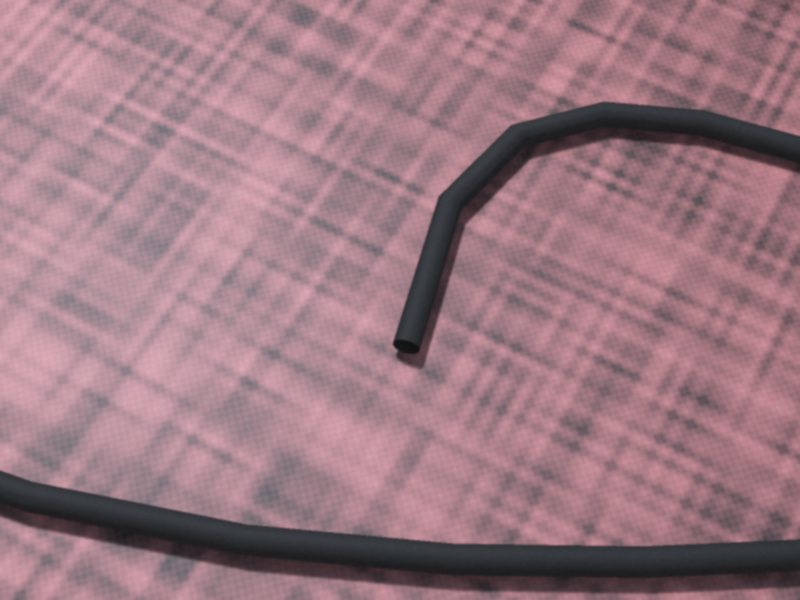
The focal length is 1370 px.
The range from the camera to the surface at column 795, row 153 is 326 mm.
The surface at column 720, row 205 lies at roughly 324 mm from the camera.
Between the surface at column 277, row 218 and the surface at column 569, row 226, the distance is 68 mm.
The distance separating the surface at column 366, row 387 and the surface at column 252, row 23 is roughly 108 mm.
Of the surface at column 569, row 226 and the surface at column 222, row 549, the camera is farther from the surface at column 569, row 226.
